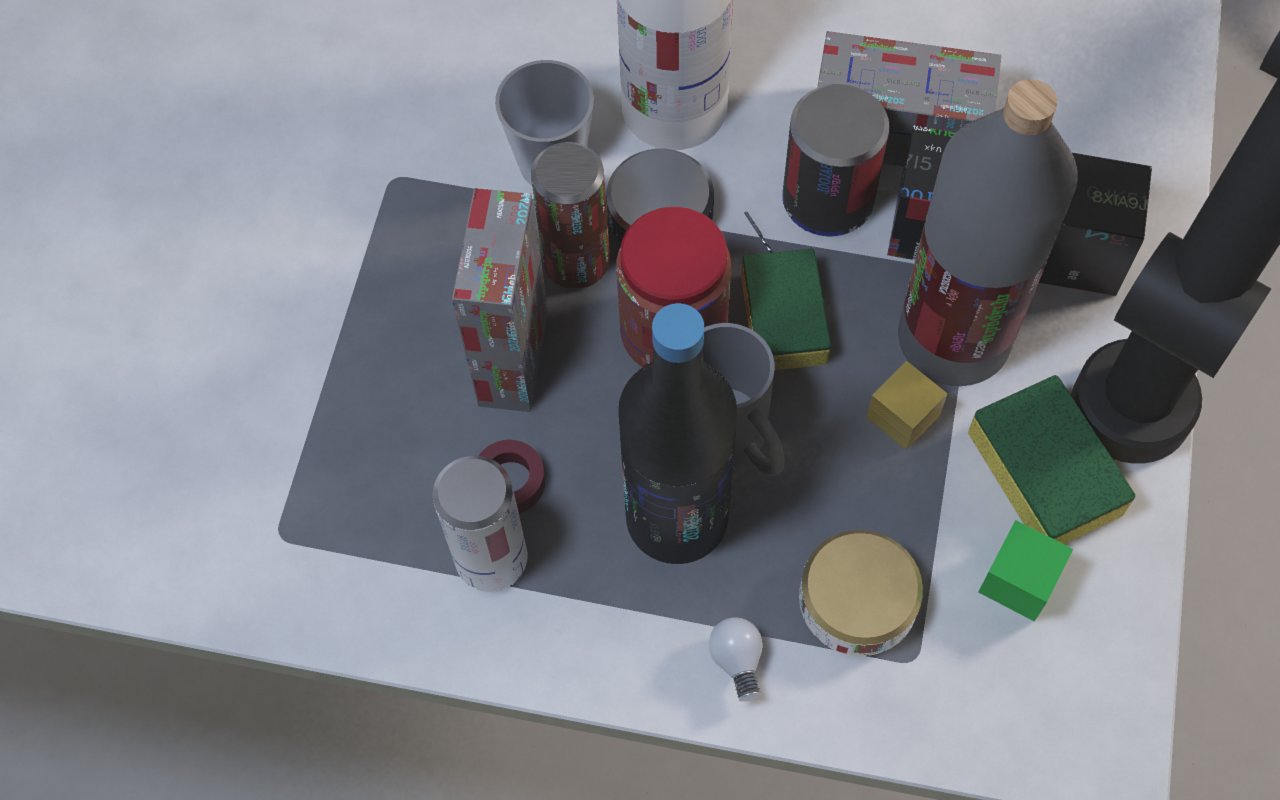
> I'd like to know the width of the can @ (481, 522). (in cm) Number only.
5
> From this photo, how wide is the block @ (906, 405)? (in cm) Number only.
5
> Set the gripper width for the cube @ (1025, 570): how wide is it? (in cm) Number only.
4
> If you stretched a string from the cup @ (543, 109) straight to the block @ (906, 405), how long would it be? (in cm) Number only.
38
